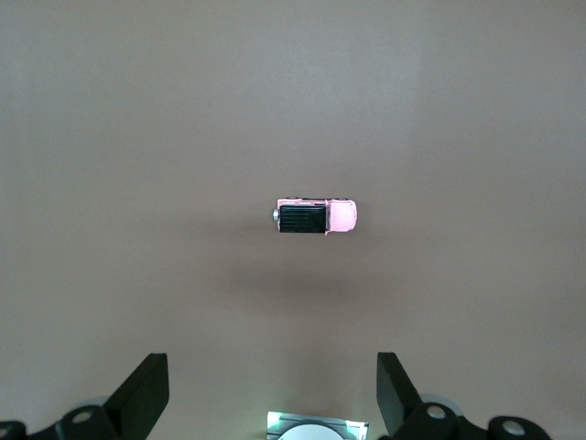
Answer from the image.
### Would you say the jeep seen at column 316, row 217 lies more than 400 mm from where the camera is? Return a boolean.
true

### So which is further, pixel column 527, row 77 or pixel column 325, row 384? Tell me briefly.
Probably pixel column 325, row 384.

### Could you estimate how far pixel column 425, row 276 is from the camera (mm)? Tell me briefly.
Around 600 mm.

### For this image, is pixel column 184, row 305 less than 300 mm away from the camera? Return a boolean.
false

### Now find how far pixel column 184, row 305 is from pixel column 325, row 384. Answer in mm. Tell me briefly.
297 mm or so.

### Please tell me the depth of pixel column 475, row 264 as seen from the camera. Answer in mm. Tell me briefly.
Around 591 mm.

